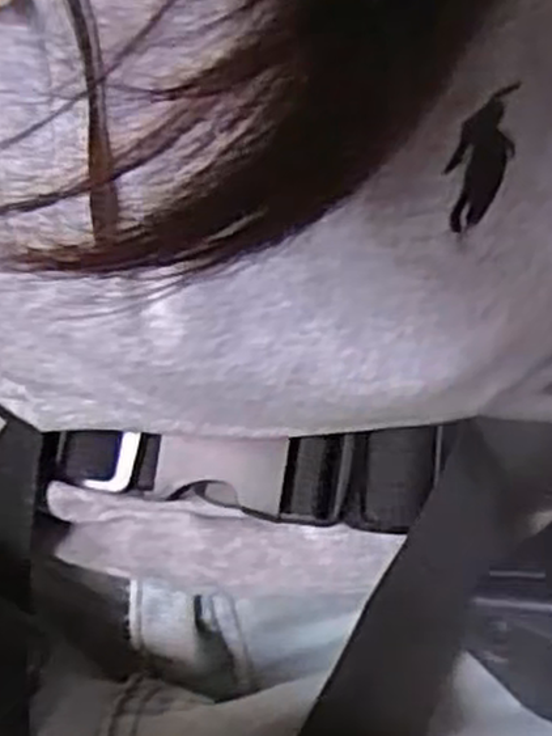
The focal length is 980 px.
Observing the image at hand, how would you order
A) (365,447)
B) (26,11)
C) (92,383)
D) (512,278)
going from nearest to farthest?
(26,11), (512,278), (92,383), (365,447)

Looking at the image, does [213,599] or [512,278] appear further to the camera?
[213,599]

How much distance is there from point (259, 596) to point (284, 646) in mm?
26

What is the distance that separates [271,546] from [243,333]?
7.8cm

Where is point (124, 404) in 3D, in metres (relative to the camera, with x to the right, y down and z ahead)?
(-0.038, 0.009, 0.250)

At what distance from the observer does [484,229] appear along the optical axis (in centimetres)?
19.8

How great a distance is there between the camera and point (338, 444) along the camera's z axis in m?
0.266

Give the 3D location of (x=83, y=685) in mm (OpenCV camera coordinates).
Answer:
(-55, 90, 283)

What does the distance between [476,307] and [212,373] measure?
0.201 ft

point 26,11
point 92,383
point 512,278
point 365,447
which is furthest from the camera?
point 365,447

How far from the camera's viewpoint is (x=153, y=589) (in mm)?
270

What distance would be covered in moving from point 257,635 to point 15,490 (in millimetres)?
81

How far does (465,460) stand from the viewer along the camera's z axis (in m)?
0.274

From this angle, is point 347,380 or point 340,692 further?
point 340,692

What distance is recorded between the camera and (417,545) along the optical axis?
0.267m

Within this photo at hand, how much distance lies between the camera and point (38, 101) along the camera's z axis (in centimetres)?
19.6

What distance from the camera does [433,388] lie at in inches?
9.07

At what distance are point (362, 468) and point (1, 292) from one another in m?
0.111

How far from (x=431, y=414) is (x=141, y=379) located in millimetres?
73

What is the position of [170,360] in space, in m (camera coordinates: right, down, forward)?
(-0.024, -0.002, 0.221)

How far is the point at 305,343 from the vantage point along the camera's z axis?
22.5 cm

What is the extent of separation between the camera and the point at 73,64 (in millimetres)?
190

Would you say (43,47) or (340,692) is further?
(340,692)
